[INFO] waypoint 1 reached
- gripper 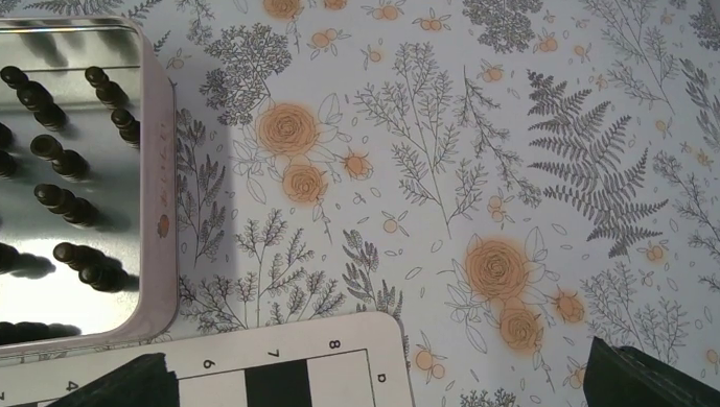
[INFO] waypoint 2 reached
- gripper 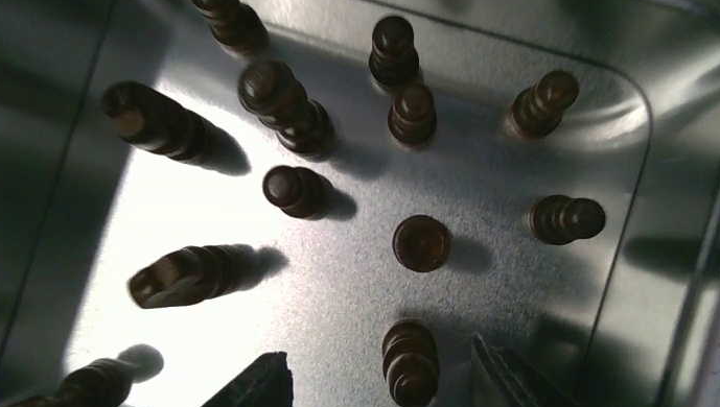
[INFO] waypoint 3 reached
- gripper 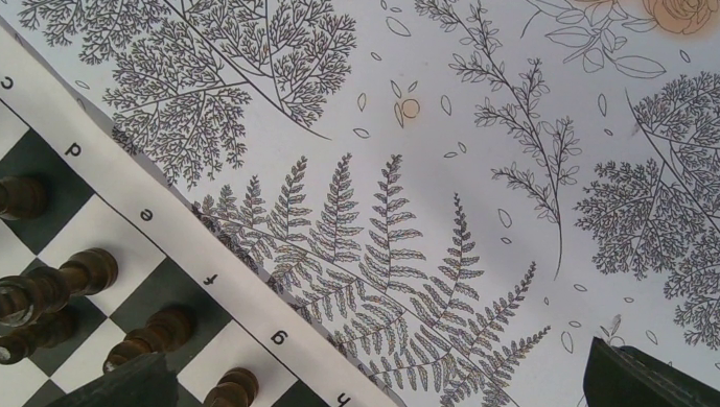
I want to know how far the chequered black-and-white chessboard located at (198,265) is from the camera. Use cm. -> 18.6
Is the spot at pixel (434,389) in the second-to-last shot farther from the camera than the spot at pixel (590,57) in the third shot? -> no
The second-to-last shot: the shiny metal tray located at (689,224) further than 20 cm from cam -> no
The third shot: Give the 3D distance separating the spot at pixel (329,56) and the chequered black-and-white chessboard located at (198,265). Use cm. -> 10.0
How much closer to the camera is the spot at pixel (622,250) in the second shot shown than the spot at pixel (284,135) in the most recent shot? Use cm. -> 4.6
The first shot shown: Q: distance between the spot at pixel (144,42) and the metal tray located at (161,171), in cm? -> 7.5
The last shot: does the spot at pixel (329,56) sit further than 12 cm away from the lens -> yes
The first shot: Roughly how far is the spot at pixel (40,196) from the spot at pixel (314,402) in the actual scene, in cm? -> 18.8
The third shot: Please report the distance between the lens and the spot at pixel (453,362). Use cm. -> 18.5
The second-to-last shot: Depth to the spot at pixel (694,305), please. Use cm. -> 9.3
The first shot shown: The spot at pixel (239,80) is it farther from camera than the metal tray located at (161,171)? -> yes
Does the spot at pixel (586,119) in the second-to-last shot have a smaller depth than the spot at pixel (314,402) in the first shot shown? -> yes
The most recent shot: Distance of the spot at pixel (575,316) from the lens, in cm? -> 18.1
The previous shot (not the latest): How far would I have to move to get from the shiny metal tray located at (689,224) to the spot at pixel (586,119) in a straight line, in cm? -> 4.8
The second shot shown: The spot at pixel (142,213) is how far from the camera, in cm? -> 15.2
